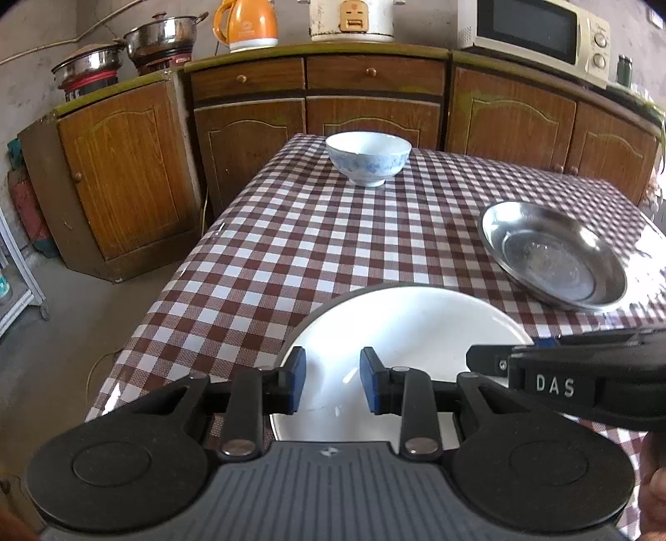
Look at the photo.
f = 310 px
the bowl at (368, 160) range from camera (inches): 15
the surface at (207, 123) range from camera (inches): 32
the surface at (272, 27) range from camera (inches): 28
